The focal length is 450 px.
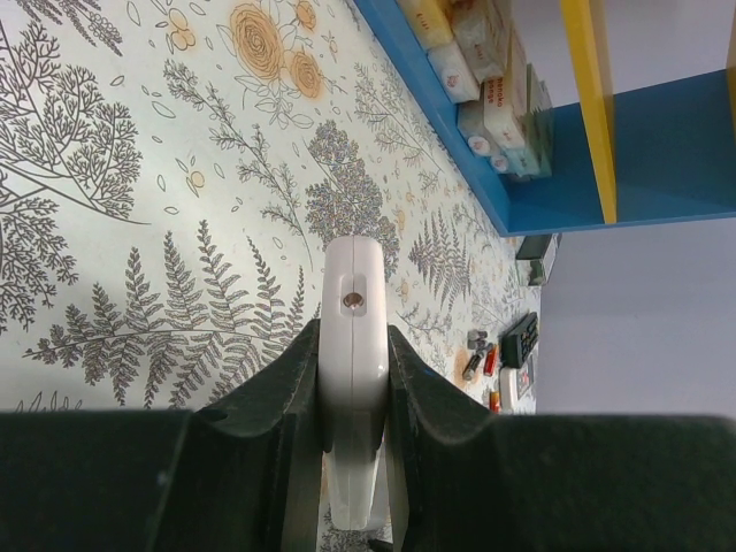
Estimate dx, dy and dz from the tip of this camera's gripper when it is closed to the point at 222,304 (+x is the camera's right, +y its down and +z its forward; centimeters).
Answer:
(-6.4, -0.6, 6.8)

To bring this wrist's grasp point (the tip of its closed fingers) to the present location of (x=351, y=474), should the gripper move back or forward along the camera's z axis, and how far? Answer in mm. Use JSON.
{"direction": "back", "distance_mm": 24}

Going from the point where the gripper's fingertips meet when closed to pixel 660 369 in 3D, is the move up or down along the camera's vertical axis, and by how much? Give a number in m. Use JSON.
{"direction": "down", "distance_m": 0.131}

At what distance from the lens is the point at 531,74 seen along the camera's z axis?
51.3 centimetres

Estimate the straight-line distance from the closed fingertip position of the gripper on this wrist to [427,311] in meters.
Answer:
0.271

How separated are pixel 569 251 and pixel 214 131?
83.7 centimetres

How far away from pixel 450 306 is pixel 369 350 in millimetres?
366

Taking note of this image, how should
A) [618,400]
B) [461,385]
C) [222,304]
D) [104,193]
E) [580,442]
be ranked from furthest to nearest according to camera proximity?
[618,400]
[461,385]
[222,304]
[104,193]
[580,442]

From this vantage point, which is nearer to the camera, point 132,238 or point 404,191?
point 132,238

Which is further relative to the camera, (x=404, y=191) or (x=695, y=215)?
(x=695, y=215)

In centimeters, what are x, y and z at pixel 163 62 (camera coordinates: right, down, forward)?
(-8.5, -9.5, 19.5)

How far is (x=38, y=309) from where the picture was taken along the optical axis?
0.151 meters

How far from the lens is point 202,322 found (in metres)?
0.207

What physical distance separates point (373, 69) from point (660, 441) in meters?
0.360

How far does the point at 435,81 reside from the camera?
1.374ft

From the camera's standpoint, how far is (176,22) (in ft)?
0.659

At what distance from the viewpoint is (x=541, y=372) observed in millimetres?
836

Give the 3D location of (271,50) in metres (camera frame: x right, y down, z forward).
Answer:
(-0.049, -0.130, 0.253)

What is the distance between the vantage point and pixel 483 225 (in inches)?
22.15

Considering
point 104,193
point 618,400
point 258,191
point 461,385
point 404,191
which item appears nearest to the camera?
point 104,193

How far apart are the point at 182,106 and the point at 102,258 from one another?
0.079 metres

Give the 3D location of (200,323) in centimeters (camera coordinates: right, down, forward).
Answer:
(-7.2, 2.0, 20.6)

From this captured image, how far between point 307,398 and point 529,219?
0.579 metres

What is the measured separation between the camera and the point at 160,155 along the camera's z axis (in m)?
0.192

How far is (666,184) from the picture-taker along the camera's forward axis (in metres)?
0.528

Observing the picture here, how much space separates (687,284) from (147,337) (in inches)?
34.40
